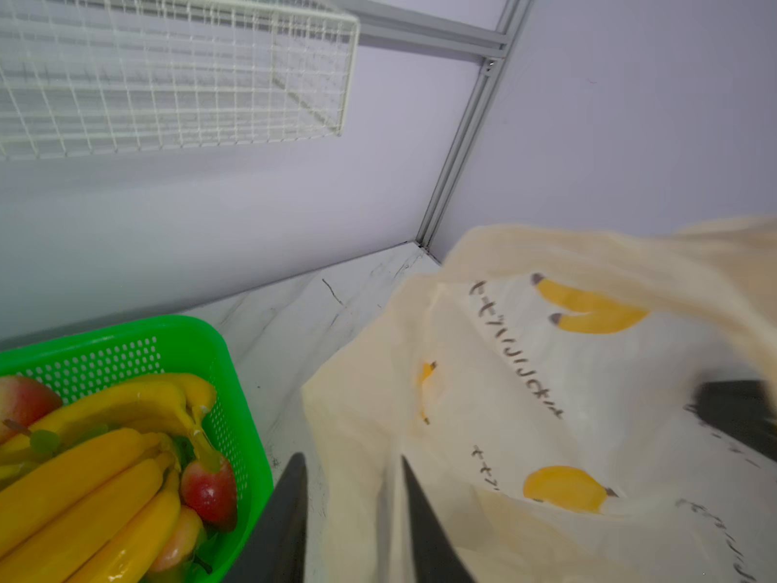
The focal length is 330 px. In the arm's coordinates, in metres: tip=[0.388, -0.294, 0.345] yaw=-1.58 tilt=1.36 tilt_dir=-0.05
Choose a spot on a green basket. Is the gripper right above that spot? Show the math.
Green basket: pixel (83, 363)
Where the gripper would land: (334, 508)
Error right in the image ~ -0.241 m
Error up in the image ~ 0.186 m
Image right, in the arm's axes = (cos(yaw), sin(yaw)) = (cos(-1.58), sin(-1.58)) = (-0.009, -1.000)
Image up, in the arm's axes = (-sin(yaw), cos(yaw)) = (1.000, -0.009)
Move = error right * image right + error up * image up = -0.241 * (-0.009, -1.000) + 0.186 * (1.000, -0.009) = (0.188, 0.239) m
Goal = tip + move = (0.388, -0.294) + (0.188, 0.239) = (0.576, -0.055) m
Length of the move = sqrt(0.188**2 + 0.239**2) = 0.304 m
Lined up (within 0.02 m)? 0.304 >= 0.02, so no
